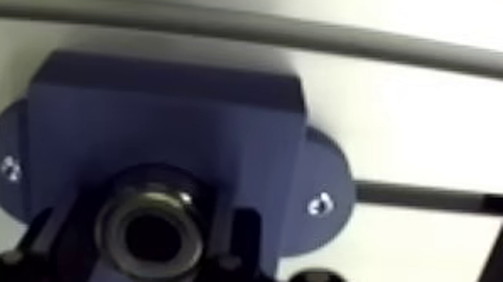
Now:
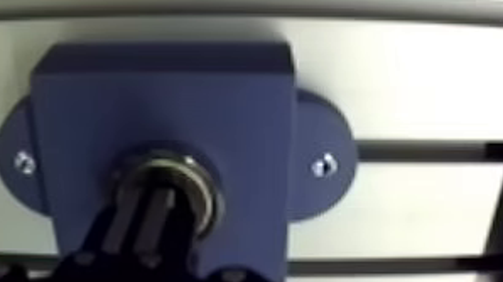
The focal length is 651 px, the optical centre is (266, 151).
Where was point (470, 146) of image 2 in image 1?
[468, 196]
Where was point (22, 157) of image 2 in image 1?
[9, 163]
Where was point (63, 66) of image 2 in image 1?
[63, 75]
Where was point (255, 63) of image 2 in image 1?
[267, 97]
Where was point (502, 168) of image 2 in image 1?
[498, 220]
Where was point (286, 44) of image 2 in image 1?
[296, 78]
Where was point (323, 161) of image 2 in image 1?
[319, 199]
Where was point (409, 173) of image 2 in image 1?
[404, 217]
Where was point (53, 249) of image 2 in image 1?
hidden
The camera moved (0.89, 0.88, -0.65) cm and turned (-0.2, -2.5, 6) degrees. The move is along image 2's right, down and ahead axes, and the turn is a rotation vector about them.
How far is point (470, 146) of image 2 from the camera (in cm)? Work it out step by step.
Same point in image 1: (468, 196)
Lens distortion: too large to triangulate
Depth by eye ≈ 22.3 cm
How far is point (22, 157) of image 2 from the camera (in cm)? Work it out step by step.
Same point in image 1: (9, 163)
Lens distortion: too large to triangulate
Depth by eye ≈ 20.4 cm
